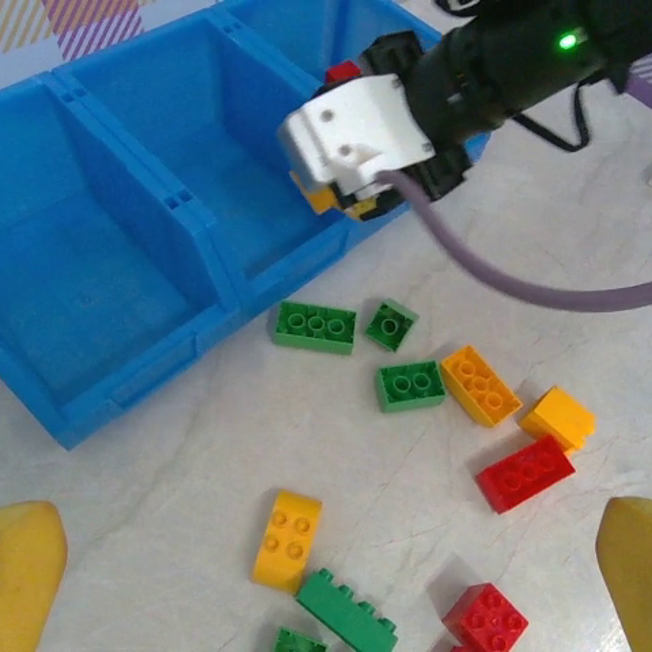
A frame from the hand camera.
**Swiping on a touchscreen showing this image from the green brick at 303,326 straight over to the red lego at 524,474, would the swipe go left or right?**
right

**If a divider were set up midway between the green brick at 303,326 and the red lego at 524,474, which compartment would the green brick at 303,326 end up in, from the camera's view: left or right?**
left

